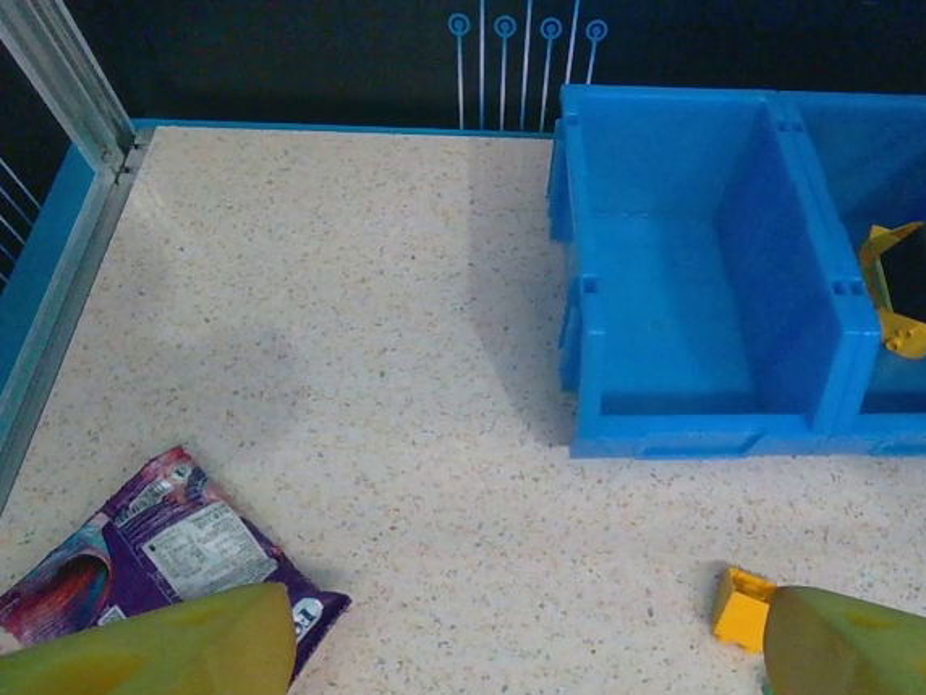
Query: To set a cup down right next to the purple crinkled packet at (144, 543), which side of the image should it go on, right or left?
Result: left
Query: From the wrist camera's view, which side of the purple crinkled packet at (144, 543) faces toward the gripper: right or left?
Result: right
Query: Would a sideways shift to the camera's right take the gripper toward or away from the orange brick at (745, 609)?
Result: toward
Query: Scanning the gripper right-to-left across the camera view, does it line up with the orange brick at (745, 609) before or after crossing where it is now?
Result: before
